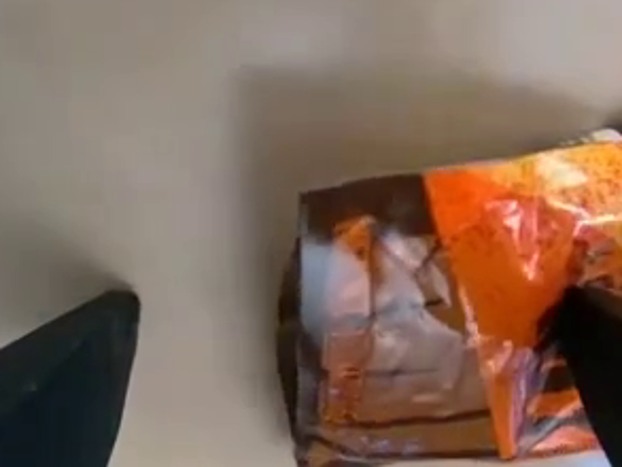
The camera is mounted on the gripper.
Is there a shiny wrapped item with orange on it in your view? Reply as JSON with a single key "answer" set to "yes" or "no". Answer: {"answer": "yes"}
What's the range from the camera to the spot at pixel (567, 359) in centimeters? Answer: roughly 11.0 cm
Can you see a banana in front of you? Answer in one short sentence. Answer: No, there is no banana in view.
How far from the camera would you say the spot at pixel (270, 302) is in centimeters? Answer: roughly 11.4 cm
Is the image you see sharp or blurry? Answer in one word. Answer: Blurry
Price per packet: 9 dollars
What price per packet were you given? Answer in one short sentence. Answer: The price per packet is 9 dollars.
